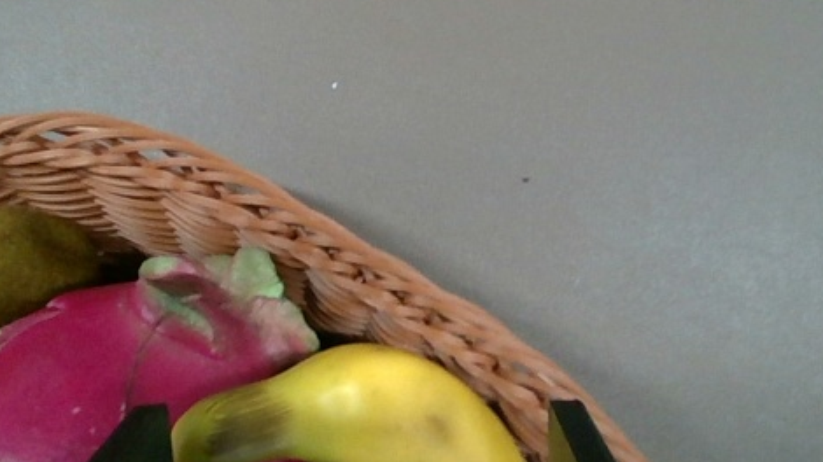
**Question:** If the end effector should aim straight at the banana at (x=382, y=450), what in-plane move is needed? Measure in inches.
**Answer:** Right 0.2 inches, then down 0.5 inches

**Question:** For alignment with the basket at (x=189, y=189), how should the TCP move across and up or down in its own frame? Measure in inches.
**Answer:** Left 2.1 inches, then up 1.9 inches

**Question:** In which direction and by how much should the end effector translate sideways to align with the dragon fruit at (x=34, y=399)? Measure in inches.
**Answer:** Left 3.1 inches

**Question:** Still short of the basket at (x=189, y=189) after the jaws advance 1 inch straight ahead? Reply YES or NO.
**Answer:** YES

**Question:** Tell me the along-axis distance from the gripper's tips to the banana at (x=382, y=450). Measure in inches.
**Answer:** ~0.4 inches

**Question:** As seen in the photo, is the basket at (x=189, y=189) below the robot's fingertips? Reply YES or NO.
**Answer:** NO

